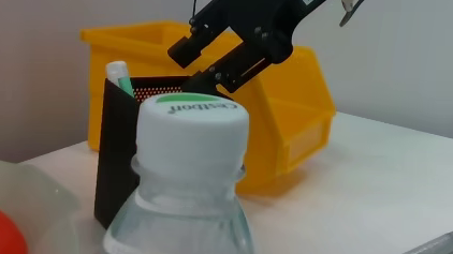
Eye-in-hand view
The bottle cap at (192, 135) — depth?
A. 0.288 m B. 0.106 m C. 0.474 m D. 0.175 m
D
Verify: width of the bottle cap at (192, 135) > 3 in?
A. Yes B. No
B
